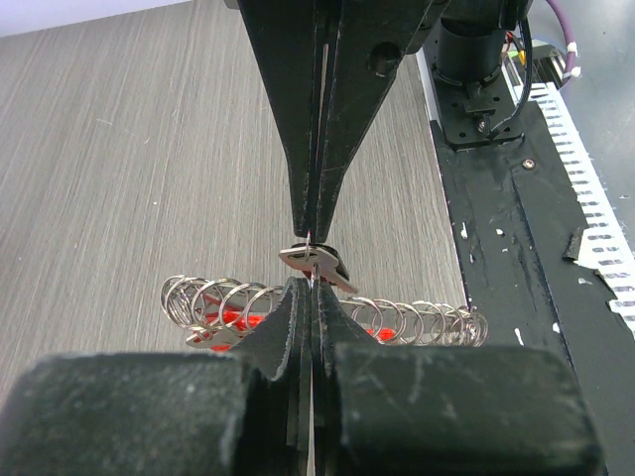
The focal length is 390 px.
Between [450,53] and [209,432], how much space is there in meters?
0.41

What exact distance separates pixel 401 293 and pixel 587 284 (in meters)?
0.14

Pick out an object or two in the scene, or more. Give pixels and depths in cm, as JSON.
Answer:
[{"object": "small flat silvery key", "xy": [315, 259], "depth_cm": 15.8}]

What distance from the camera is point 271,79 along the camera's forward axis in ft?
0.35

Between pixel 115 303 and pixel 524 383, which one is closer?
pixel 524 383

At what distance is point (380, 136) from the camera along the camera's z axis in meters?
0.40

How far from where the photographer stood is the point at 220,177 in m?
0.41

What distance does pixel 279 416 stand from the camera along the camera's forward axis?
51mm

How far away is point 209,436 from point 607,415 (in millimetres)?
311

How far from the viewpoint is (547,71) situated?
1.308 feet

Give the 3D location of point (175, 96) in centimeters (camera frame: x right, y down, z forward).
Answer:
(-17.9, -17.9, 48.3)

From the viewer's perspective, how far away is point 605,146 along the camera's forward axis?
34.4 centimetres

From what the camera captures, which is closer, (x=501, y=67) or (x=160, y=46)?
(x=501, y=67)

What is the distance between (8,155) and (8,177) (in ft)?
0.13

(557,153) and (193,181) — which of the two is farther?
(193,181)

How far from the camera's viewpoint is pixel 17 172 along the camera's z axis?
1.536 ft

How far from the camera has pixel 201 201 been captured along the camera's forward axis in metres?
0.40

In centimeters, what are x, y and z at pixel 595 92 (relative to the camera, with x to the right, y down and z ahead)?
(26.9, -14.3, 37.3)
